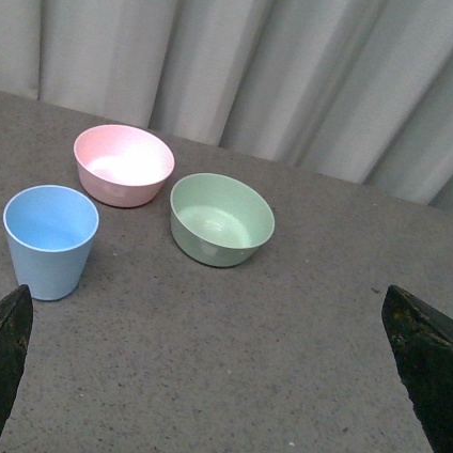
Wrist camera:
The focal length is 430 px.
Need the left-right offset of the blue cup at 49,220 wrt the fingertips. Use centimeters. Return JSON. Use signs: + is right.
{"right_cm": -11.8}

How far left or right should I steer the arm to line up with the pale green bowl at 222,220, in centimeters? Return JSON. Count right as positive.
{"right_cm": 6.1}

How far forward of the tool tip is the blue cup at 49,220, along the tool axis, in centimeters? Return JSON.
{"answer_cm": 26.2}

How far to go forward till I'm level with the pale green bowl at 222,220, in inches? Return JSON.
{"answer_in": 14.4}

